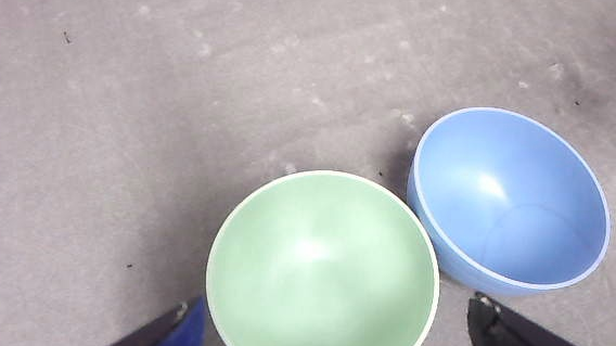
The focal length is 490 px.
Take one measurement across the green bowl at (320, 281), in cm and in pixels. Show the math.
Actual span ≈ 15.0 cm
Opposite edges: (206, 283), (438, 283)
Apparent span = 438 - 206 = 232 px
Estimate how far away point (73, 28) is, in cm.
50.6
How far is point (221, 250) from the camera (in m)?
0.332
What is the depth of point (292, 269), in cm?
39.8
